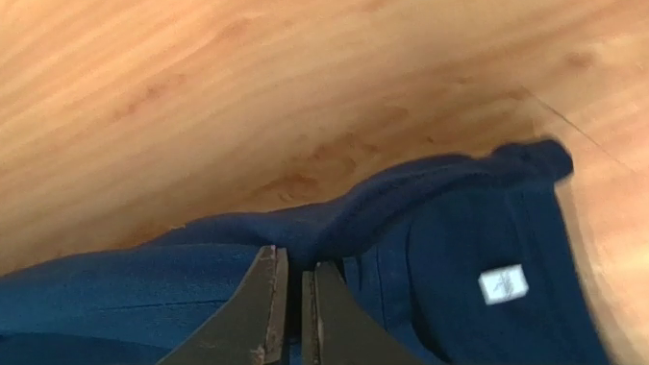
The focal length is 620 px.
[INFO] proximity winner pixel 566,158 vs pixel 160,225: Pixel 566,158.
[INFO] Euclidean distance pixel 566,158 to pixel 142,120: 232 mm.
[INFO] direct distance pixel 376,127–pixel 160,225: 146 mm.
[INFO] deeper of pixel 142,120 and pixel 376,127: Pixel 142,120.
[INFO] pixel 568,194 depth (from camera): 285 mm.
